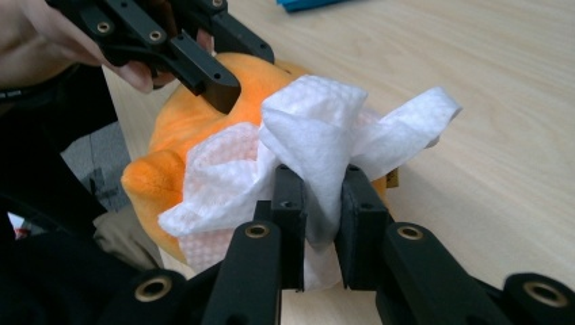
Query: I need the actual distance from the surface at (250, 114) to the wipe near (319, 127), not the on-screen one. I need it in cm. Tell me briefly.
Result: The direct distance between the surface at (250, 114) and the wipe near (319, 127) works out to 3.9cm.
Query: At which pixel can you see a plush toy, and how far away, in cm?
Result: (176, 127), 14.2cm
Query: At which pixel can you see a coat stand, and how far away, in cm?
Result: I don't see the coat stand anywhere in the frame.
